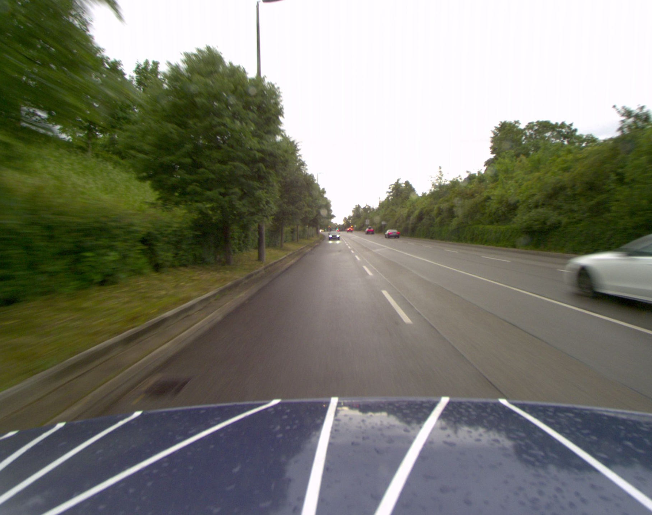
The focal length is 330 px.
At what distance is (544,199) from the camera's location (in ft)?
55.9

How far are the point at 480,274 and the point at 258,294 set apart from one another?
7.53 m

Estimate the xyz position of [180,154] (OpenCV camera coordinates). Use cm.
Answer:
(-406, -288, 909)

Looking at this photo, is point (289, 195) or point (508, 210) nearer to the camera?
point (289, 195)

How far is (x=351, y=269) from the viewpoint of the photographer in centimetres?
1370

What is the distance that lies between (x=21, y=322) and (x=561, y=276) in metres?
12.8

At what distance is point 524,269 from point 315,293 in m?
8.20

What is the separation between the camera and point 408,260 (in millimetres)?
16252

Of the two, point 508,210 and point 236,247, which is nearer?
point 236,247

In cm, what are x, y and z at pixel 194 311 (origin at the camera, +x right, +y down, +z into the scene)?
(-236, 95, 609)

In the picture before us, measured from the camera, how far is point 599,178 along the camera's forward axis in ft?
49.1

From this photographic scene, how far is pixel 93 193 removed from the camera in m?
15.3

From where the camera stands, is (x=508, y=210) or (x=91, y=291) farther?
(x=508, y=210)

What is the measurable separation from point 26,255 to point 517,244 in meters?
22.5

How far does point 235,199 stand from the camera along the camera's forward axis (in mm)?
10065

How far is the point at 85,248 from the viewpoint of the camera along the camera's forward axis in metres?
5.40

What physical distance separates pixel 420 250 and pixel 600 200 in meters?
10.3

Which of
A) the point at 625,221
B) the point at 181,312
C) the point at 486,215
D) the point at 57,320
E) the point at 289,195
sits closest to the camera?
the point at 57,320

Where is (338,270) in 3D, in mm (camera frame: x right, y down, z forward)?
(551, 527, 13833)

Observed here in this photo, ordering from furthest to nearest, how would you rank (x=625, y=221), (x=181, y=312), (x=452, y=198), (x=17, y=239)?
(x=452, y=198) > (x=625, y=221) > (x=181, y=312) > (x=17, y=239)

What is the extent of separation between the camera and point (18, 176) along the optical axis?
2.85 meters

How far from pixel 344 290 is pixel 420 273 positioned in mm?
3995

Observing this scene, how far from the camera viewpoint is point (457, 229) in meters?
30.9
